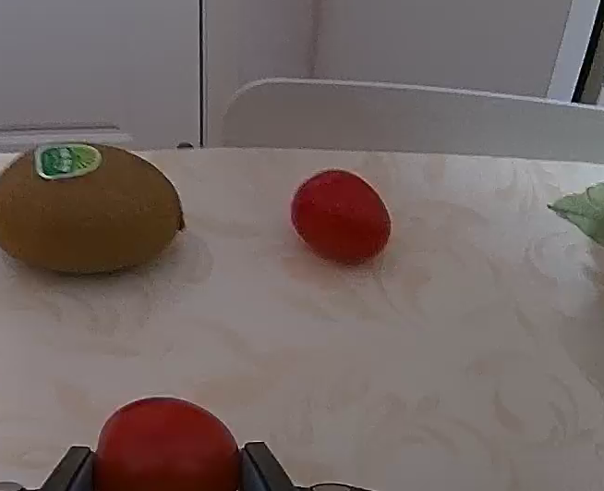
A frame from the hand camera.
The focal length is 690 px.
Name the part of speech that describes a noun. Adjective
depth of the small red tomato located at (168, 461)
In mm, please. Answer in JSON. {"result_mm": 126}
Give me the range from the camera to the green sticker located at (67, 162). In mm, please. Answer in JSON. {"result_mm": 205}
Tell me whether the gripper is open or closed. Closed around an object
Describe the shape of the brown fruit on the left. Oval
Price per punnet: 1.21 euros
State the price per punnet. 1.21 euros
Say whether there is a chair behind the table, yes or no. Yes, there is a white chair behind the table.
